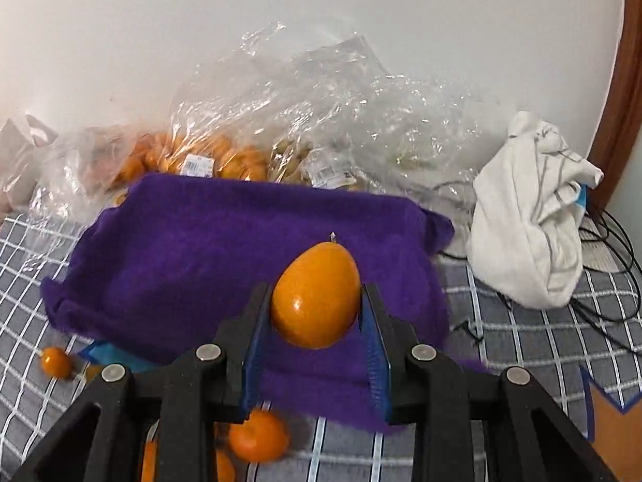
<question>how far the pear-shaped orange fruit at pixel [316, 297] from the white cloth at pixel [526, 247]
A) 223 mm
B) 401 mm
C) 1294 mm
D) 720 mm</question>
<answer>A) 223 mm</answer>
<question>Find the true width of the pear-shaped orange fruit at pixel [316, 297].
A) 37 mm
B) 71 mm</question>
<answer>A) 37 mm</answer>
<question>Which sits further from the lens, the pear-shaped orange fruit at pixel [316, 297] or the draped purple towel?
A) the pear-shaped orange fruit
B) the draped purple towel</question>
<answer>B) the draped purple towel</answer>
